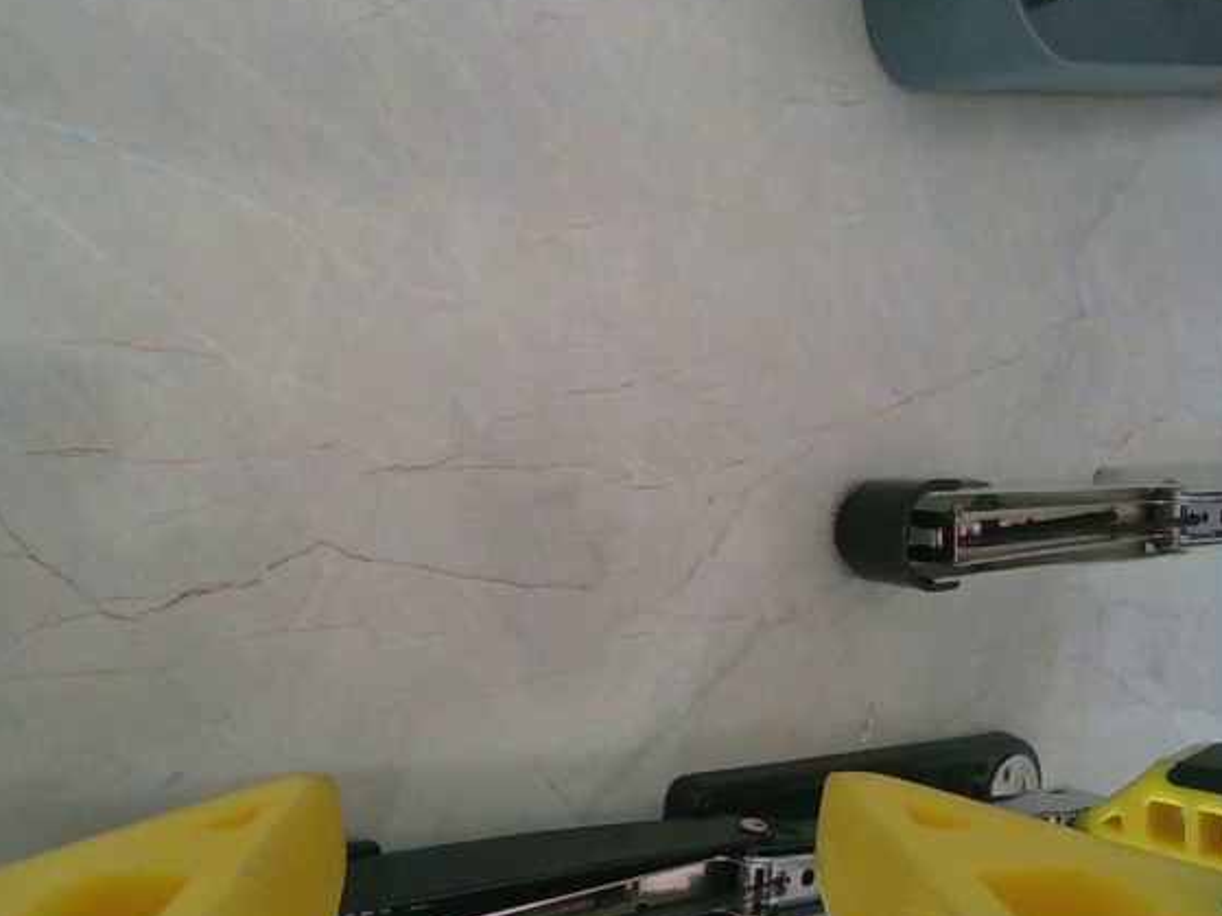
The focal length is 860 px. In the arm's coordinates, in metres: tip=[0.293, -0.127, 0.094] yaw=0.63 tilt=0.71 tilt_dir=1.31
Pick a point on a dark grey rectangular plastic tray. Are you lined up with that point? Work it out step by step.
Dark grey rectangular plastic tray: at (947, 27)
Spot straight below the gripper: (342, 677)
Error right in the image: about 0.136 m
Error up in the image: about 0.142 m
Image right, in the arm's axes = (cos(yaw), sin(yaw)) = (cos(0.63), sin(0.63)) = (0.808, 0.589)
Image up, in the arm's axes = (-sin(yaw), cos(yaw)) = (-0.589, 0.808)
Move = error right * image right + error up * image up = 0.136 * (0.808, 0.589) + 0.142 * (-0.589, 0.808) = (0.026, 0.195) m
Goal = tip + move = (0.293, -0.127) + (0.026, 0.195) = (0.319, 0.068) m
Length of the move = sqrt(0.026^2 + 0.195^2) = 0.197 m
Lined up (within 0.02 m)? 0.197 >= 0.02, so no
